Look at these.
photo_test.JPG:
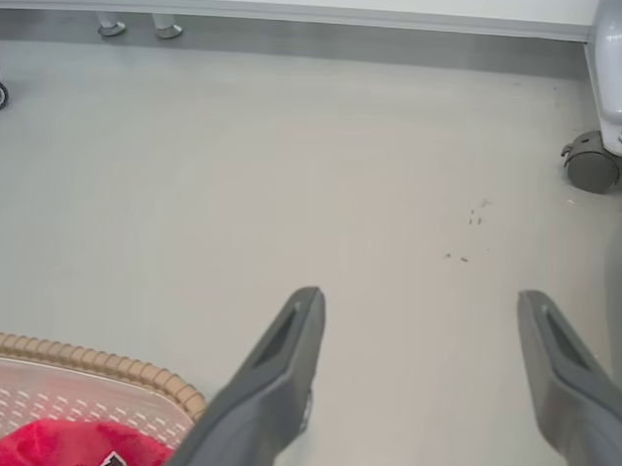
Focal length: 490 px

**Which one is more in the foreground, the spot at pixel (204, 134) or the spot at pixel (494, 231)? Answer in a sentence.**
That would be the spot at pixel (494, 231).

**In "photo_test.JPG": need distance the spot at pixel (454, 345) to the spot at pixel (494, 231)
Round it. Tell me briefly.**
Estimated: 5 inches.

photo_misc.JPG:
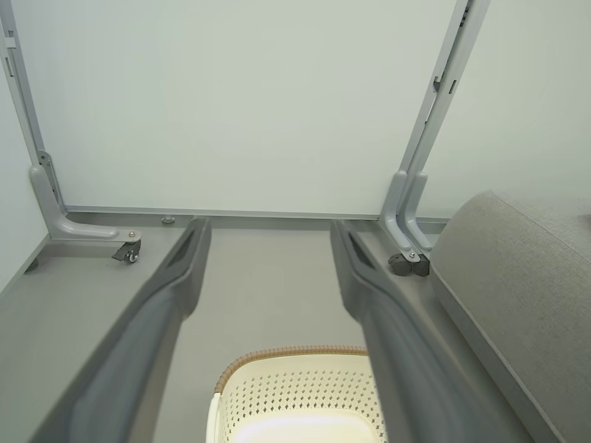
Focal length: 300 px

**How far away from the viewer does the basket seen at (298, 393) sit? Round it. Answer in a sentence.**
That's 20 inches.

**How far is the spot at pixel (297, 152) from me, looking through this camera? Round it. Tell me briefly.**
Maybe 32 inches.

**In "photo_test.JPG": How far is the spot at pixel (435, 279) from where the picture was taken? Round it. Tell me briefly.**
Approximately 17 inches.

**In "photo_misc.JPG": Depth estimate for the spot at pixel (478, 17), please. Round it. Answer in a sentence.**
The spot at pixel (478, 17) sits about 28 inches away.

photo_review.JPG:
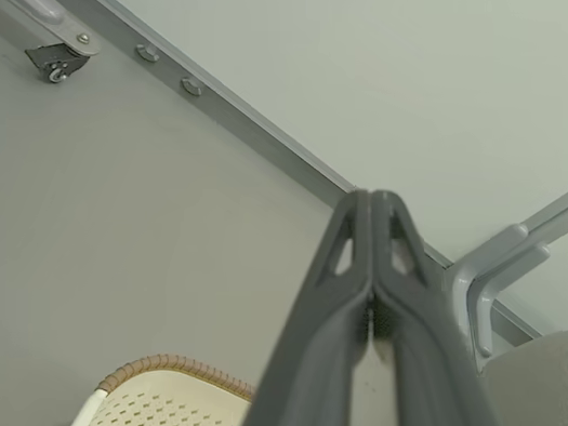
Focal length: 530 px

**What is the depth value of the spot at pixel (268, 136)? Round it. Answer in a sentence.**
It's 38 inches away.

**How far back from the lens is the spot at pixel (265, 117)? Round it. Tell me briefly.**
34 inches from the camera.

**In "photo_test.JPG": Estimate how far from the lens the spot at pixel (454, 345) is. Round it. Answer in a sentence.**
It's roughly 15 inches from the lens.

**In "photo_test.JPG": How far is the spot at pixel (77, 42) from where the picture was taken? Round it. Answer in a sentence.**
It's 31 inches away.

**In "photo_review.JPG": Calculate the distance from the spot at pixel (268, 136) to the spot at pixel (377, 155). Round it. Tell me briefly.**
Estimated: 8 inches.

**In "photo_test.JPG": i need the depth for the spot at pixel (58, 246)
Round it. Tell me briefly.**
About 21 inches from the camera.

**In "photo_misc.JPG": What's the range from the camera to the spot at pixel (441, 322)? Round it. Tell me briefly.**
Maybe 30 inches.

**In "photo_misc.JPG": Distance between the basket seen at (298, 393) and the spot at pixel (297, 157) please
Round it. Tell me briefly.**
Around 22 inches.

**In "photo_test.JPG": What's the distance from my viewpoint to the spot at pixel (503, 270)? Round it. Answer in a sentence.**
I'd say 17 inches.

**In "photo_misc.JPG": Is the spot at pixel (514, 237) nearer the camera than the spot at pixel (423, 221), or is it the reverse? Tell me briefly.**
Closer: the spot at pixel (514, 237)

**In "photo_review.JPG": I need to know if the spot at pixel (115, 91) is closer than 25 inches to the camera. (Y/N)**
N

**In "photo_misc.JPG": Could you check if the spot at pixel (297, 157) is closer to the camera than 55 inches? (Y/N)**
Y

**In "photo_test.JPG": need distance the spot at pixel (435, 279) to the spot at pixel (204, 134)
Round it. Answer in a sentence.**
It's about 13 inches.

